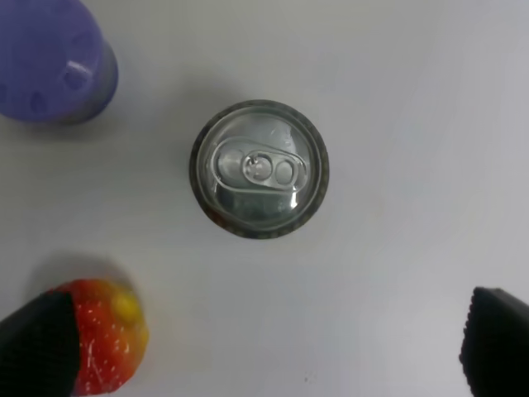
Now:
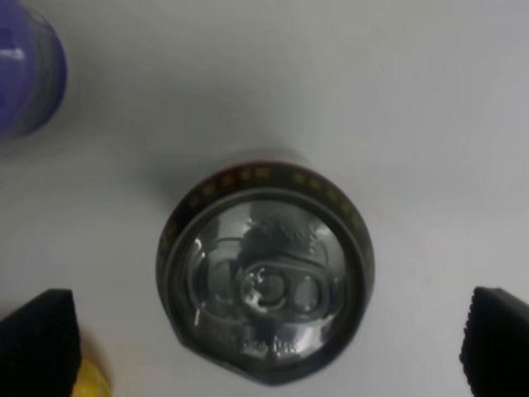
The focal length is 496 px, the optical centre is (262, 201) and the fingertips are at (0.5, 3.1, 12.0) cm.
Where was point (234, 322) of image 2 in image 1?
[238, 191]
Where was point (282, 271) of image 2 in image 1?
[268, 156]
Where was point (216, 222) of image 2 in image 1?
[229, 128]
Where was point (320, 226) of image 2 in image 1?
[293, 131]
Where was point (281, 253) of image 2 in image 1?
[268, 146]
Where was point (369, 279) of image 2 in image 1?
[325, 170]
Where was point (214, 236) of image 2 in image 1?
[228, 136]
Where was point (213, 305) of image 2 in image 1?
[226, 179]
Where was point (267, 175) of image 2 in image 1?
[259, 103]
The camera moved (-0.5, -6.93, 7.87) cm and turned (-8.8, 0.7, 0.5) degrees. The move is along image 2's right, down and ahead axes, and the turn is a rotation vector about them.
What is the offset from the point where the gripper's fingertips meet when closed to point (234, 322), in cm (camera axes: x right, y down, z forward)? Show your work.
In image 1: (238, 191)
Lens distortion: small
With the camera's turn undone = (238, 191) rotated by (8.8, -0.7, -0.5) degrees = (231, 114)
Shift in y = 114 - 322 = -208 px
Pixels from centre = 114 - 201 = -87 px
Depth = (focal length × move down - pixels from centre × move ahead) / shift = (496 × (-6.93) - (-87) × 7.87) / (-208) = (-3437.28 - (-684.69)) / (-208) = -2752.59 / (-208) = 13.2 cm
Right of the camera = (x - centre x) × depth / focal length = (234 - 262) × 13.2 / 496 = -0.7 cm
Down from the camera = (y - centre y) × depth / focal length = (322 - 201) × 13.2 / 496 = 3.2 cm
Offset = (right, down, depth) - fingertips = (-0.7, 3.2, 13.2) - (0.5, 3.1, 12.0) = (-1.2, 0.1, 1.2) cm
If I closed now, would that point be between the fingertips? maybe
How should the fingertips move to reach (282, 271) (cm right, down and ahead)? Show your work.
In image 1: (268, 156)
Lens distortion: small
With the camera's turn undone = (268, 156) rotated by (8.8, -0.7, -0.5) degrees = (261, 77)
Shift in y = 77 - 271 = -194 px
Pixels from centre = 77 - 201 = -124 px
Depth = (focal length × move down - pixels from centre × move ahead) / shift = (496 × (-6.93) - (-124) × 7.87) / (-194) = (-3437.28 - (-975.88)) / (-194) = -2461.4 / (-194) = 12.7 cm
Right of the camera = (x - centre x) × depth / focal length = (282 - 262) × 12.7 / 496 = 0.5 cm
Down from the camera = (y - centre y) × depth / focal length = (271 - 201) × 12.7 / 496 = 1.8 cm
Offset = (right, down, depth) - fingertips = (0.5, 1.8, 12.7) - (0.5, 3.1, 12.0) = (0.0, -1.3, 0.7) cm
If I closed now, would that point be between the fingertips? maybe
